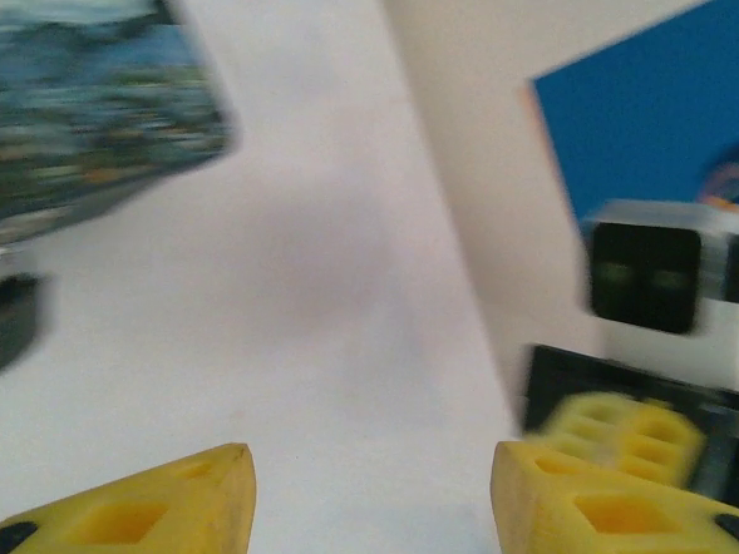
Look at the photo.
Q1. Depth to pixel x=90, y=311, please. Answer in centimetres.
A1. 20.0

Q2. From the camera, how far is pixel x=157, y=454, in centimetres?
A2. 20.7

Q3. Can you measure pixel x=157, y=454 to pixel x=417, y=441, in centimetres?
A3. 23.6

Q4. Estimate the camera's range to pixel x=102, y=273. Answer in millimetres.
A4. 208

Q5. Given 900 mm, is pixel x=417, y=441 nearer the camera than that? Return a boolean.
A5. true

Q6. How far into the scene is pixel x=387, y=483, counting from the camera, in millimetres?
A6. 347

